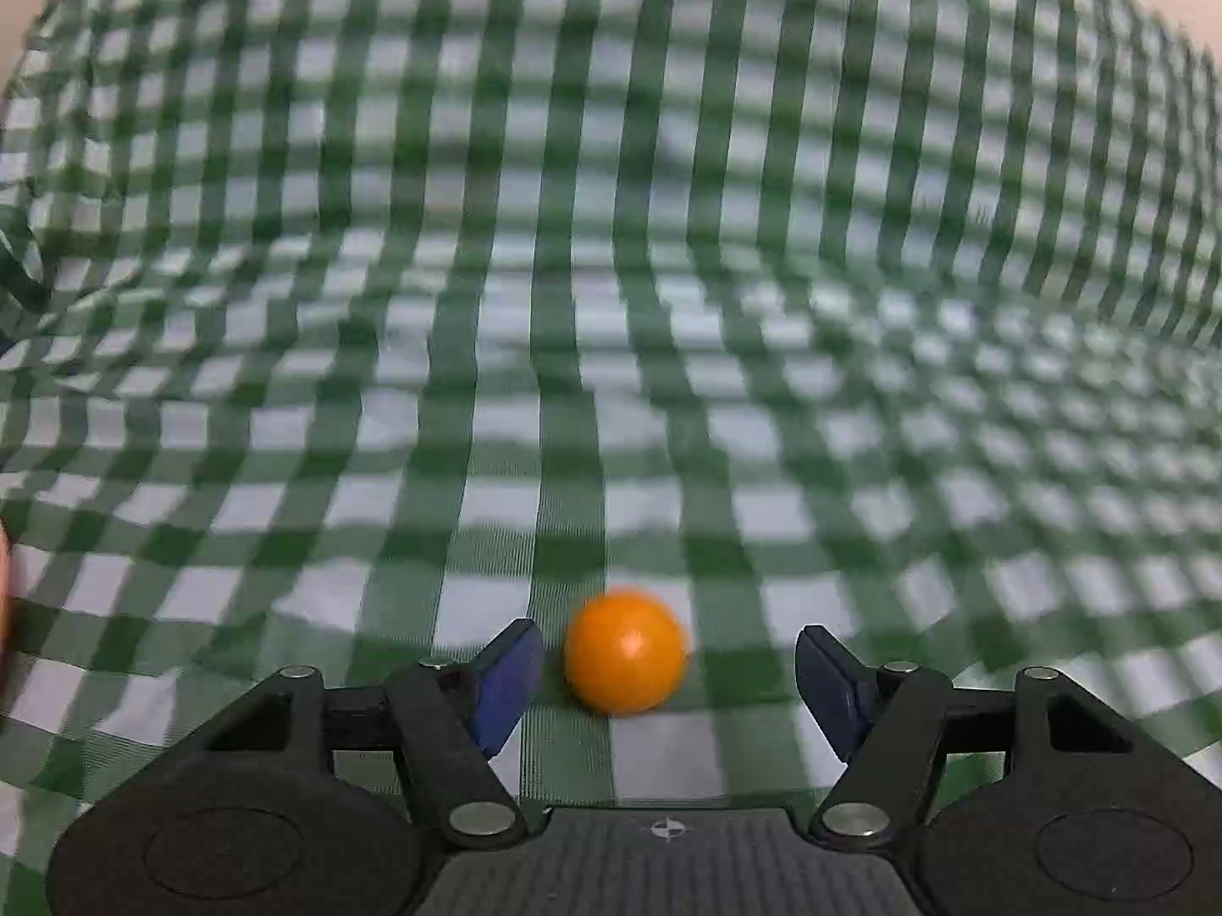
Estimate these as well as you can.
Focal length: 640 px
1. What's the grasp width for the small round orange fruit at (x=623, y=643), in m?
Something like 0.037 m.
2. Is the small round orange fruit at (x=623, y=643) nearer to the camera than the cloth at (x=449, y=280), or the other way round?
The small round orange fruit is nearer.
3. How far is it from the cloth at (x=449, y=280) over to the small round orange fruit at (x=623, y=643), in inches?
Best guess: 13.1 in.
